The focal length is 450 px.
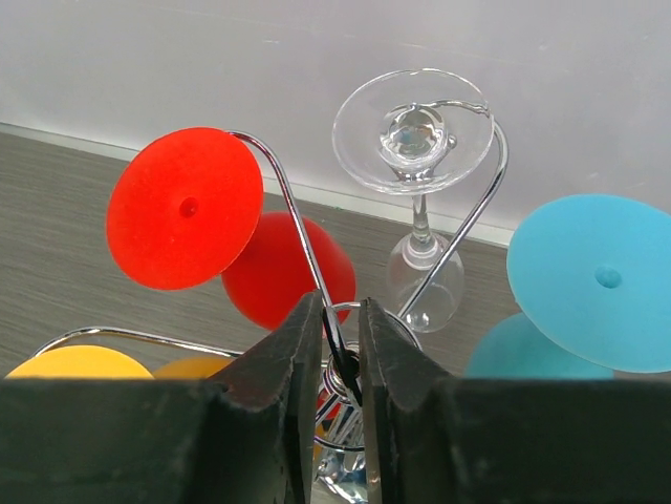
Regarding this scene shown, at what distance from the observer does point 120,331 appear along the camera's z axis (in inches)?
20.74

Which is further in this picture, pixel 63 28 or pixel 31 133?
pixel 31 133

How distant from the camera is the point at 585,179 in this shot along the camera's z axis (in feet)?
1.44

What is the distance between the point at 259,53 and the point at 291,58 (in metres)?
0.03

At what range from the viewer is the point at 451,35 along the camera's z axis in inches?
13.55

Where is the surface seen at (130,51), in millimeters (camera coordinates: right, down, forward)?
(-212, -207, 475)

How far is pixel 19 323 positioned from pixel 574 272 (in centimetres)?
61.2

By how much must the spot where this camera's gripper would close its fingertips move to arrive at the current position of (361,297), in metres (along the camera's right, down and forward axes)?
(0.028, 0.035, 0.376)

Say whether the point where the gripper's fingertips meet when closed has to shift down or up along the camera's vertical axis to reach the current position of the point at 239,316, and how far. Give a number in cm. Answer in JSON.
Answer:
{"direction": "down", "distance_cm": 5.7}

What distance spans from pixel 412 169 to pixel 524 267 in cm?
6.1

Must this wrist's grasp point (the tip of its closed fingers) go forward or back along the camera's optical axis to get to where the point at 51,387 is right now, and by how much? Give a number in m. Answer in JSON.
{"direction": "back", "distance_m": 0.115}

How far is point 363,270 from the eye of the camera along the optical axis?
0.54 meters

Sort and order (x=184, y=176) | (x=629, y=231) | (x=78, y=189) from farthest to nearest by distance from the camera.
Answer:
(x=78, y=189)
(x=184, y=176)
(x=629, y=231)

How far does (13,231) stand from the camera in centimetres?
60.9

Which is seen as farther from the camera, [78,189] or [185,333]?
[78,189]

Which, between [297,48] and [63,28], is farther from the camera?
[63,28]

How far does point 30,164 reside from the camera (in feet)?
2.15

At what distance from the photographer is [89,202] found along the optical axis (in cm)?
61.8

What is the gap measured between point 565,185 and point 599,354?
1.178 feet

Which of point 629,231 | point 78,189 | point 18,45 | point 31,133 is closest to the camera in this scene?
point 629,231

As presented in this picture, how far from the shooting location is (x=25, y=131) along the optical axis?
2.242 ft

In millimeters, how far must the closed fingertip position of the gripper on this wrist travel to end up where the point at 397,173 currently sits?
72

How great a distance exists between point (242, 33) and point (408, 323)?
0.33 meters

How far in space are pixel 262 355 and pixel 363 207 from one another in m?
0.49

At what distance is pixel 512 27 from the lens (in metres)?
0.32

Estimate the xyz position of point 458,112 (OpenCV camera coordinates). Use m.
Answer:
(0.054, -0.061, 0.197)

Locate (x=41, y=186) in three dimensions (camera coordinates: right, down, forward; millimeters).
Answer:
(-408, -91, 637)
